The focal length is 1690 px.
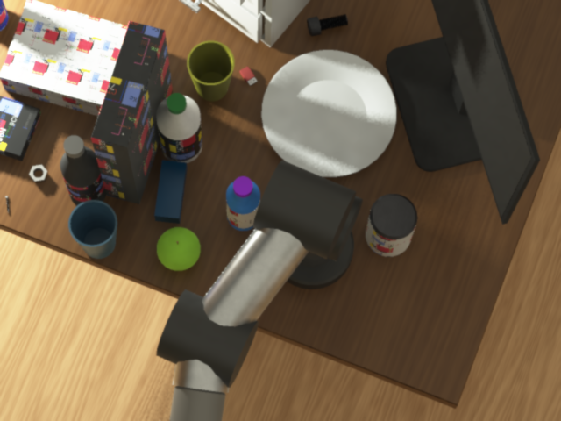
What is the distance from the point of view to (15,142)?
2.71m

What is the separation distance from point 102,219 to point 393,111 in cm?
50.3

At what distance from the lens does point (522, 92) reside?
277.8cm

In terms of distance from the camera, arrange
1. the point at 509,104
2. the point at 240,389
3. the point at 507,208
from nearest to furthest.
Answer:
1. the point at 509,104
2. the point at 507,208
3. the point at 240,389

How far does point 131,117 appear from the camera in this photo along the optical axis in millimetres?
2452

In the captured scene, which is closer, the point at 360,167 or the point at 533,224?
the point at 360,167

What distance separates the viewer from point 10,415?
3.27 metres

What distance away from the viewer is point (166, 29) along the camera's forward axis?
279.9 cm

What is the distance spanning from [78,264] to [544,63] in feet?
3.52

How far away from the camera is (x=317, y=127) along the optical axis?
2750mm

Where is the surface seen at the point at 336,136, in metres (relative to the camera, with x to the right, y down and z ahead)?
(0.091, -0.121, 2.746)

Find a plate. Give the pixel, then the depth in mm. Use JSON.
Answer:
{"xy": [329, 113], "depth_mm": 2757}

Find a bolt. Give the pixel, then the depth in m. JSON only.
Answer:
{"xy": [325, 24], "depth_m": 2.783}

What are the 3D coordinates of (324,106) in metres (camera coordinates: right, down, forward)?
(0.072, -0.170, 2.761)

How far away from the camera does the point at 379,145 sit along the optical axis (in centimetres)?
273.0

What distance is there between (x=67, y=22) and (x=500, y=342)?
112.9 cm

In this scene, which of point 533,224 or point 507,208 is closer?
point 507,208

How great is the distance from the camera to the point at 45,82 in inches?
106.43

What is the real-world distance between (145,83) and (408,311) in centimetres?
56.5
